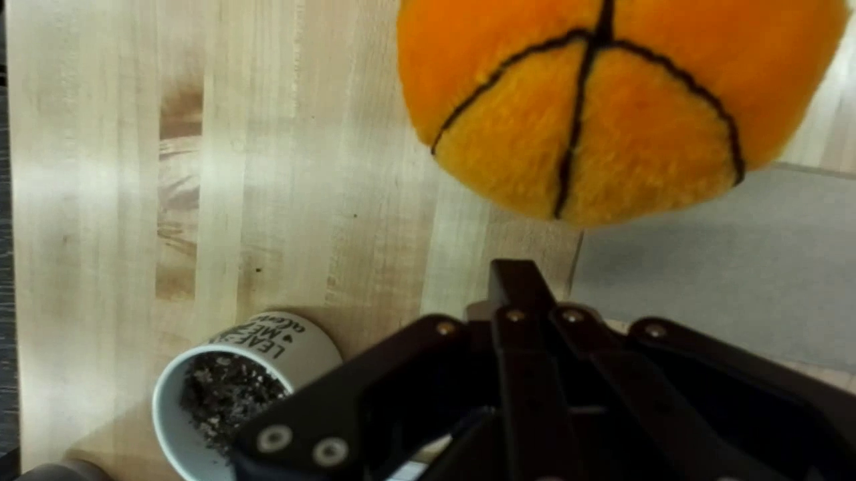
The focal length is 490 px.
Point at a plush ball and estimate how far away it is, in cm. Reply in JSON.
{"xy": [616, 106], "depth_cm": 12.3}
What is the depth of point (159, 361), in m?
0.297
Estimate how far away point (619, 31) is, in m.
0.117
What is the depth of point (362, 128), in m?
0.244
